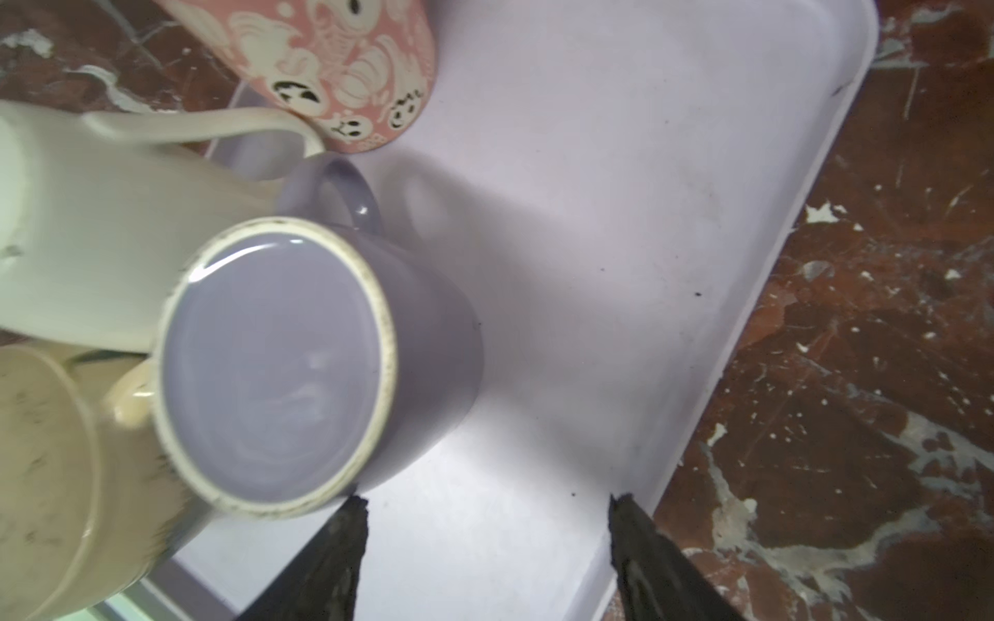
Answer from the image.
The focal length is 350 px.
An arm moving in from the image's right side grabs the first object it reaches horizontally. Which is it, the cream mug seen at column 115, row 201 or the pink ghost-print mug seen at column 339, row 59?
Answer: the pink ghost-print mug
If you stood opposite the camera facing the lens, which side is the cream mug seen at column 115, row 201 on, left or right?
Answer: right
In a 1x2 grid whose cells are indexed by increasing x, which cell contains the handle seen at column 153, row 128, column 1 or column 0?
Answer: column 0
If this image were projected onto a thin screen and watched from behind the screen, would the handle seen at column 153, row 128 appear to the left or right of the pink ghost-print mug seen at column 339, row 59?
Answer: right
